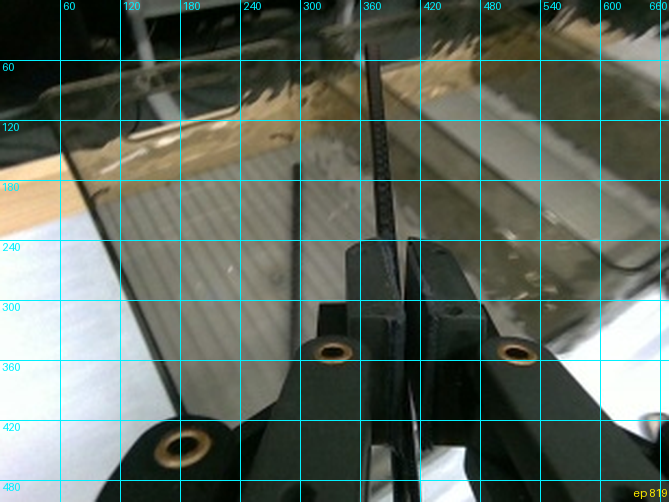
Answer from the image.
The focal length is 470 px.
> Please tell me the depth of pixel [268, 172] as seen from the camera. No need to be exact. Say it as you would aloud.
three hundred forty-six millimetres
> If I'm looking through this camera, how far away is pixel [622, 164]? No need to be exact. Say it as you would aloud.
three hundred forty-three millimetres
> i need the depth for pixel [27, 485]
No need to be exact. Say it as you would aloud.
two hundred nine millimetres
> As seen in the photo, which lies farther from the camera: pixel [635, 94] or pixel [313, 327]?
pixel [635, 94]
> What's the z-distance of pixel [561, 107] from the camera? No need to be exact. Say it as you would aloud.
three hundred seventy millimetres
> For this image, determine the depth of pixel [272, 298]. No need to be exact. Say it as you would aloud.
two hundred seventy-five millimetres
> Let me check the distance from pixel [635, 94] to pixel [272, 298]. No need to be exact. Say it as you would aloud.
two hundred eighty-three millimetres
